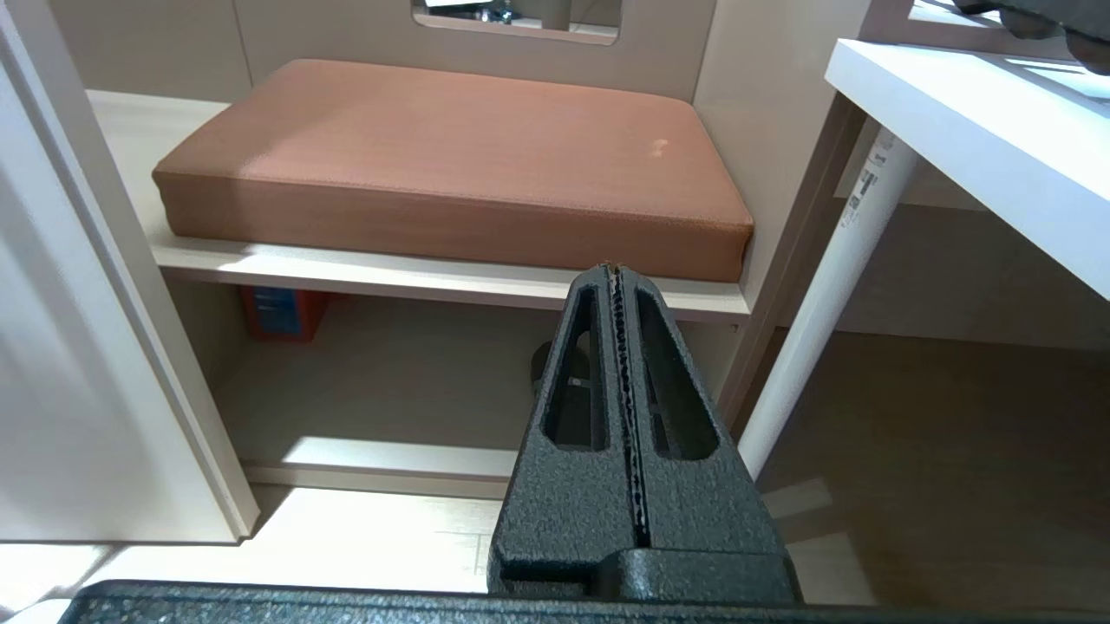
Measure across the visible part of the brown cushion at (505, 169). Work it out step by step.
True size ≈ 64.8 cm
Edges: (183, 142), (735, 189)
Size in the image = √((735 - 183)² + (189 - 142)²) = 554 px
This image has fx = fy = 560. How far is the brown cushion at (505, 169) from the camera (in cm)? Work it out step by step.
Depth = focal length · true size / size in the image = 560 · 64.8 / 554 = 65.5 cm
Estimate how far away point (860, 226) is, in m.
0.48
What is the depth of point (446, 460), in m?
0.86
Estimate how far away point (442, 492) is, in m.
0.87
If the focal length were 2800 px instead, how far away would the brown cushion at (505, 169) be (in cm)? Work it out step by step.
Depth = focal length · true size / size in the image = 2800 · 64.8 / 554 = 327.5 cm
